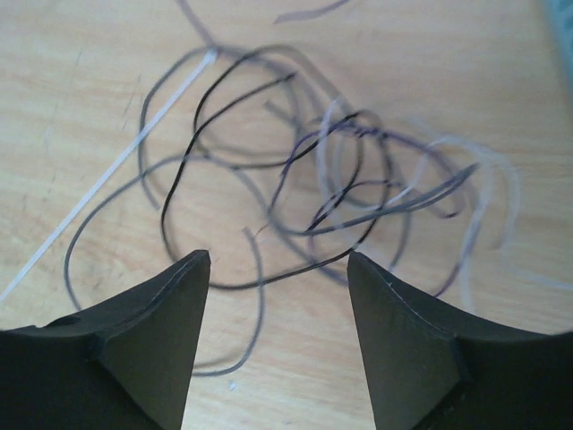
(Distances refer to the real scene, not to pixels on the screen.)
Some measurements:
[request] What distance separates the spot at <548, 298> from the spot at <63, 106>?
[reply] 379 mm
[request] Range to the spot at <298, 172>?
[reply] 250 mm
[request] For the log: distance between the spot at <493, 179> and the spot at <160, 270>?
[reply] 239 mm
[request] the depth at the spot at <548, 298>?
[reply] 213 mm
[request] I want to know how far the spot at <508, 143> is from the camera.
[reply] 233 mm
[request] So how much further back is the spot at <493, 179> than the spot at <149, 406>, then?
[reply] 143 mm
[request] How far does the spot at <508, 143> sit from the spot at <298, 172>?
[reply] 145 mm
